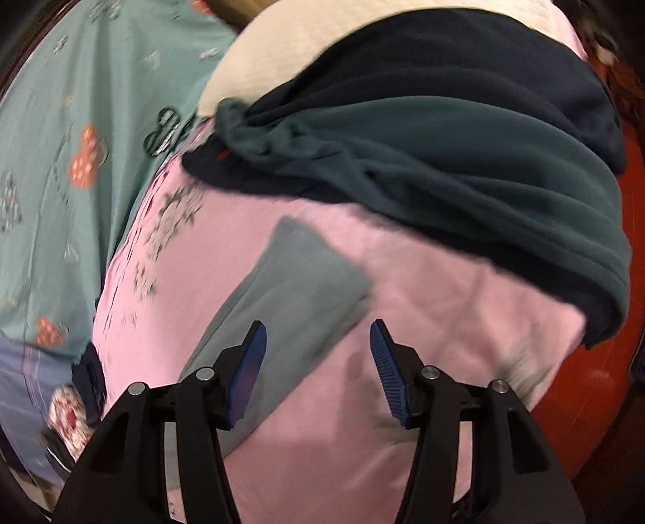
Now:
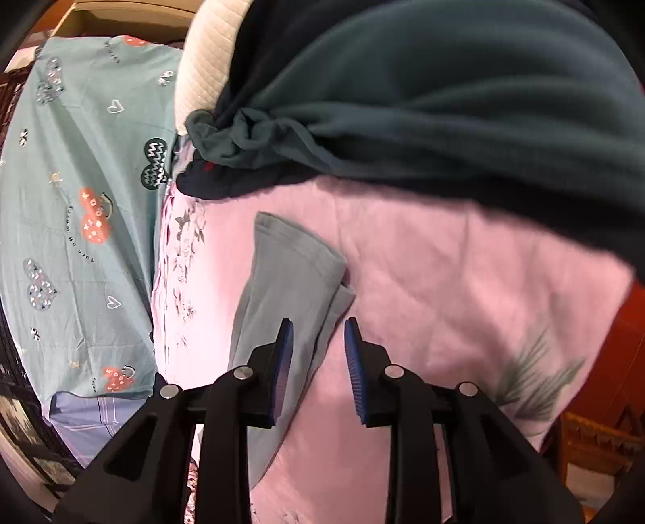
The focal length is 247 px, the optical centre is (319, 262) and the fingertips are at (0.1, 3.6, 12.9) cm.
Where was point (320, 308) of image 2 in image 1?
[335, 313]
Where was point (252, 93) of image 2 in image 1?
[307, 108]
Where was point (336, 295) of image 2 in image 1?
[354, 305]
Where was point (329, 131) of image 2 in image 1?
[385, 170]
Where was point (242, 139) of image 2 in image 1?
[284, 144]
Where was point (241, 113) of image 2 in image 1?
[291, 119]
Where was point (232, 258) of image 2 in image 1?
[227, 249]
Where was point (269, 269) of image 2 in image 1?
[280, 269]
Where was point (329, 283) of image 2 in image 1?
[347, 295]
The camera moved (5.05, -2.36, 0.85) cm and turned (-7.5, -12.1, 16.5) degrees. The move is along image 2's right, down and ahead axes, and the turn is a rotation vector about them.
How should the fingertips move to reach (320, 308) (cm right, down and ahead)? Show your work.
Match in image 1: (335, 313)
Lens distortion: small
With the camera's turn undone = (335, 313) rotated by (7.5, 12.1, -16.5) degrees = (397, 267)
Disparity in x = 397 - 320 = 77 px
Pixels from centre = 397 - 319 = 78 px
Depth = (focal length · move right - pixels from centre · move ahead) / disparity = (247 · 5.05 - 78 · 0.85) / 77 = (1247.35 - 66.3) / 77 = 1181.05 / 77 = 15.3 cm
Right of the camera = (x - centre x) · depth / focal length = (320 - 319) · 15.3 / 247 = 0.1 cm
Down from the camera = (y - centre y) · depth / focal length = (308 - 262) · 15.3 / 247 = 2.8 cm
Offset = (right, down, depth) - fingertips = (0.1, 2.8, 15.3) - (0.1, 3.6, 12.9) = (0.0, -0.8, 2.4) cm
Would closing now pinch that exact spot? no
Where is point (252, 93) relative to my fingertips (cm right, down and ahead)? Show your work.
Match in image 1: (307, 108)
Lens distortion: too large to triangulate
Estimated depth ≈ 18.9 cm
Right of the camera ≈ -6.4 cm
Down from the camera ≈ -16.1 cm
Offset = (right, down, depth) - fingertips = (-6.4, -16.1, 18.9) - (0.1, 3.6, 12.9) = (-6.5, -19.7, 6.0) cm
Would closing now pinch that exact spot? no
